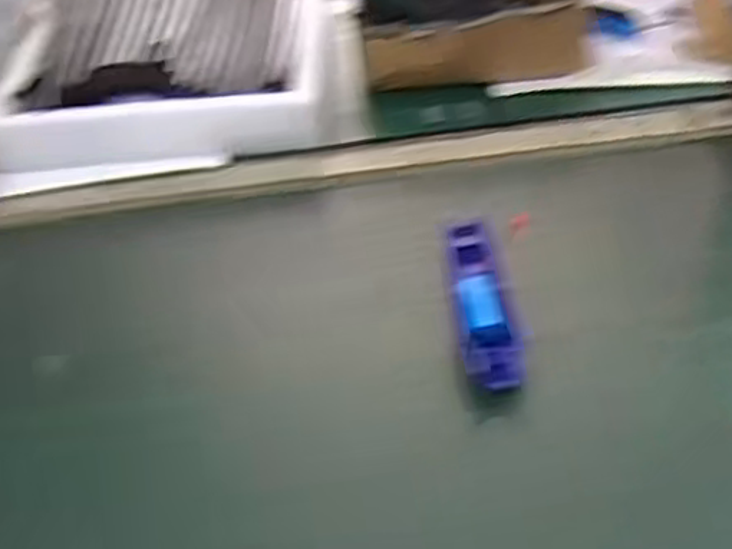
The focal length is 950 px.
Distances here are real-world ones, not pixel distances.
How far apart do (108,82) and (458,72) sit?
303 millimetres

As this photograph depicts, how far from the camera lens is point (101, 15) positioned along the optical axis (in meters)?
0.933

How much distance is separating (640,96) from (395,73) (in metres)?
0.210

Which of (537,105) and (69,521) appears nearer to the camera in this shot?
(69,521)

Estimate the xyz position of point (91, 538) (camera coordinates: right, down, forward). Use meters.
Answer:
(-0.212, 0.203, 0.734)

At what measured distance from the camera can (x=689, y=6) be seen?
3.076ft

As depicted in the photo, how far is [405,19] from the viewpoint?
822 mm

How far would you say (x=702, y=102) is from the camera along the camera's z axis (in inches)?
31.32

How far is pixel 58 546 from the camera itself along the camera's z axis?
72.6 cm

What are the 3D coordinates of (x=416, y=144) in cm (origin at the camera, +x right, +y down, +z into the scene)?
(4.3, -11.1, 80.5)

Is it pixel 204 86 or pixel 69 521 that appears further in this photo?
pixel 204 86

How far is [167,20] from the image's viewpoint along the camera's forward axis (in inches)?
36.02

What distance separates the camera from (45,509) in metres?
0.718

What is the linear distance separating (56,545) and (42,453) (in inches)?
2.88

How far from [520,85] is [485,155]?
93mm

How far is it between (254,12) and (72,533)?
1.653ft

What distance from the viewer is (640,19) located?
0.934 m

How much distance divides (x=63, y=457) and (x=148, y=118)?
27.6cm

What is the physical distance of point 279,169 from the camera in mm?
780

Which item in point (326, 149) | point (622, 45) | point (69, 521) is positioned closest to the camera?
point (69, 521)

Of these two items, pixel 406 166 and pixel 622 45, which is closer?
pixel 406 166

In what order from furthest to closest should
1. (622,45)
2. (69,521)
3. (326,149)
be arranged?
(622,45)
(326,149)
(69,521)

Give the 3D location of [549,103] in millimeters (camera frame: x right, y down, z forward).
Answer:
(159, -149, 833)
